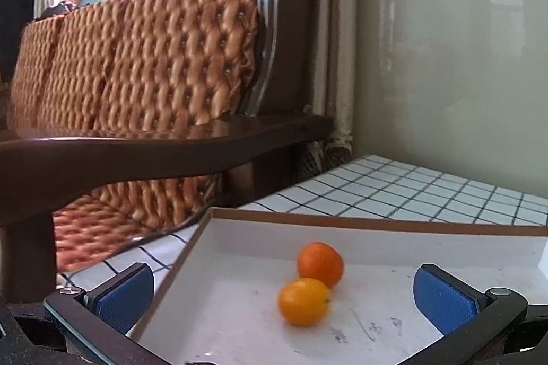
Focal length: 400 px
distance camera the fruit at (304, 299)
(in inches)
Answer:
The camera is 10.2 in from the fruit at (304, 299).
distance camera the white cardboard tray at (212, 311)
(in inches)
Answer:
The camera is 11.0 in from the white cardboard tray at (212, 311).
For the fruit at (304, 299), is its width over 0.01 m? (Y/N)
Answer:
Y
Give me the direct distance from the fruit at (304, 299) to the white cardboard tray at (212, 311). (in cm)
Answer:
7.2 cm
